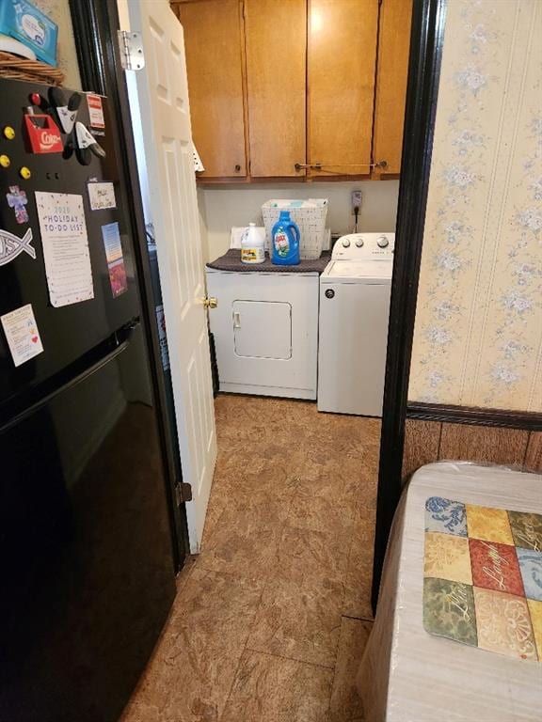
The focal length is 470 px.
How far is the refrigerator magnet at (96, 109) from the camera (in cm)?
107.9
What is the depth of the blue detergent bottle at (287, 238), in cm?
285.2
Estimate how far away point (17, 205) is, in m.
0.843
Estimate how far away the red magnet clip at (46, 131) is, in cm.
88.6
